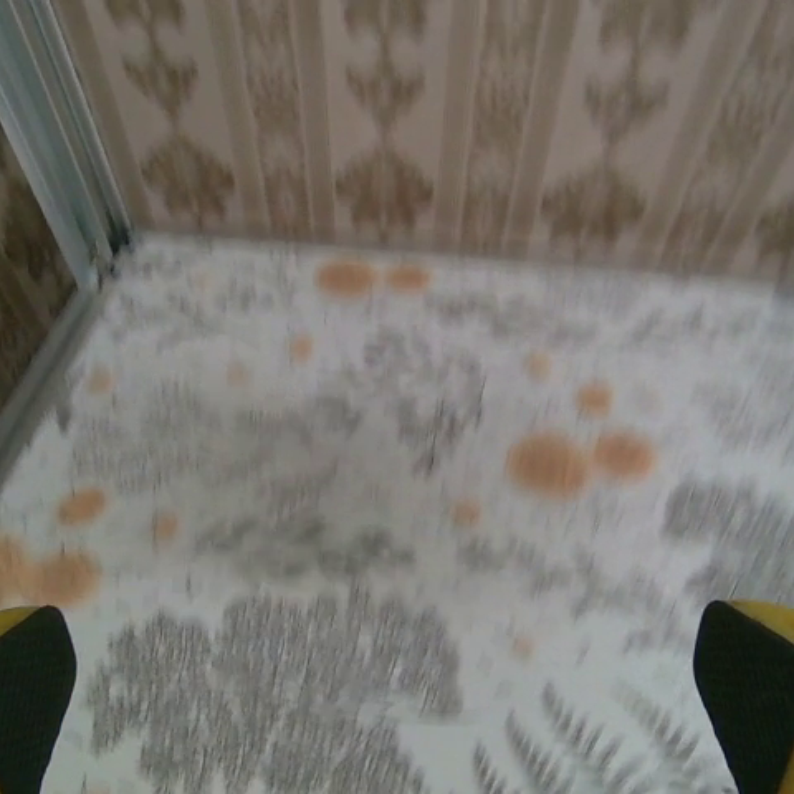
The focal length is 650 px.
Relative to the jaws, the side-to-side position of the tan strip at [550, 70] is 3.9 inches to the right.
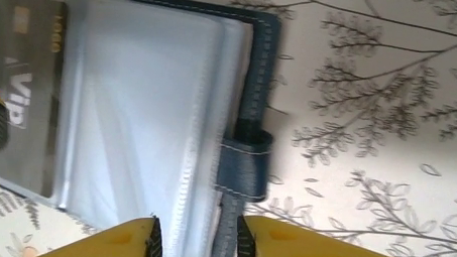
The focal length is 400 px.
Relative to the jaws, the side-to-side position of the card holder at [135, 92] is 0.9 inches to the left.
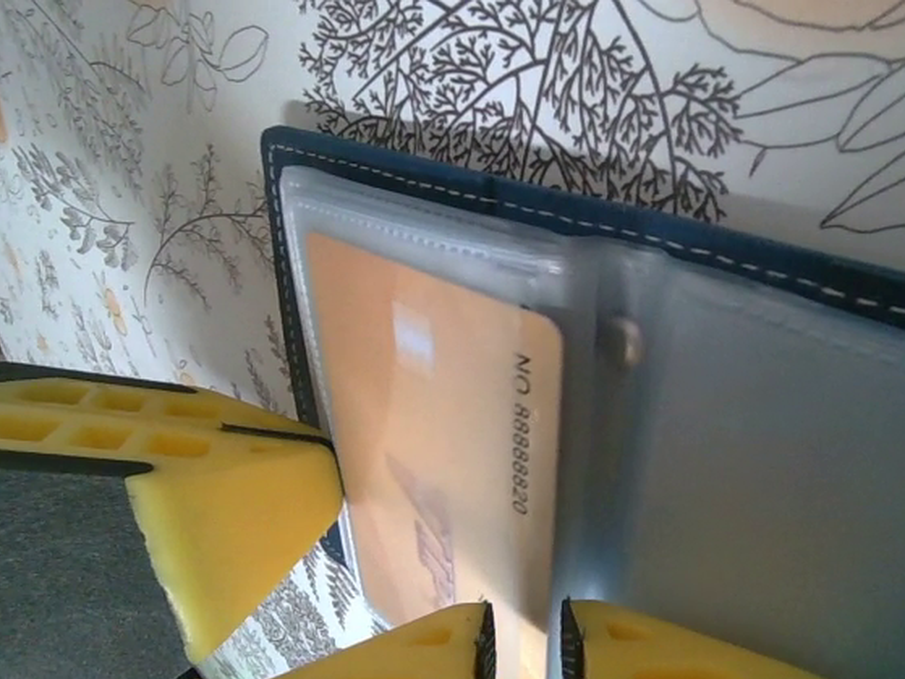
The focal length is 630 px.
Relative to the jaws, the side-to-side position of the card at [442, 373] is 0.5 inches to the left.
